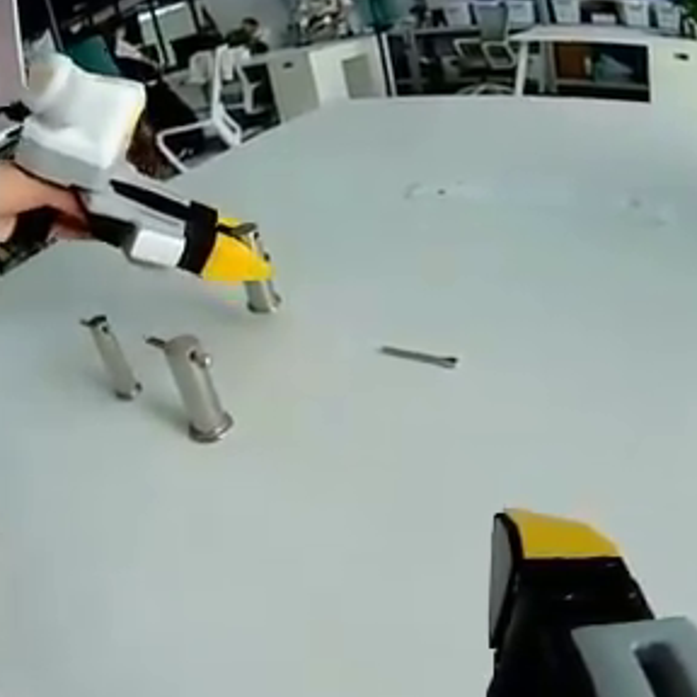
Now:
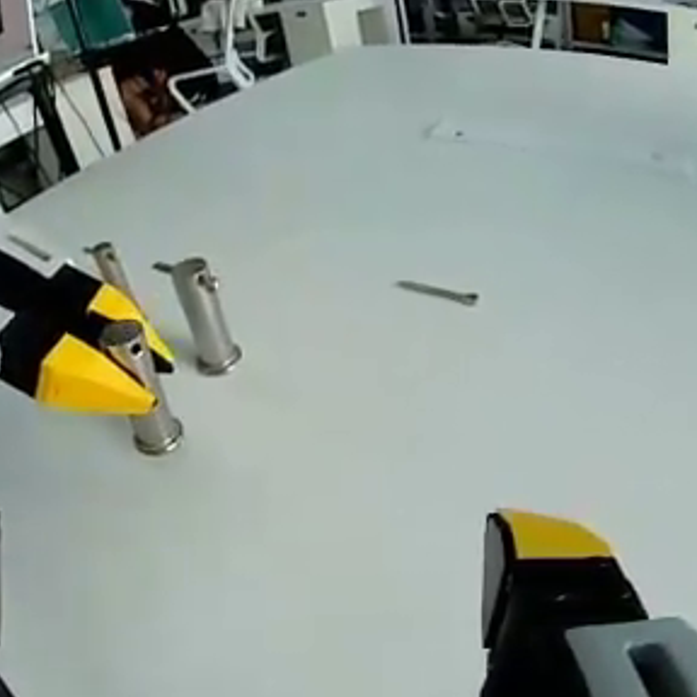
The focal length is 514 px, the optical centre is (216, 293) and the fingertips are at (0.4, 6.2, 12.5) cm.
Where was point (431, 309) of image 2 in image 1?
[413, 373]
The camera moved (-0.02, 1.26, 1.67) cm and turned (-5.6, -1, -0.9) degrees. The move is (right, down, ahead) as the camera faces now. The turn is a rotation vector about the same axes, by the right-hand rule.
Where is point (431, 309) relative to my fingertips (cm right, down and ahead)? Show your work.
Match in image 1: (413, 373)
Lens distortion: too large to triangulate
Depth by eye ~ 28.2 cm
Right of the camera ~ 12.6 cm
Down from the camera ~ 0.9 cm
From the fingertips = (right, down, depth) - fingertips = (12.6, 0.9, 28.2) - (0.4, 6.2, 12.5) = (12.2, -5.3, 15.7) cm
If I closed now, would that point be between the fingertips? no
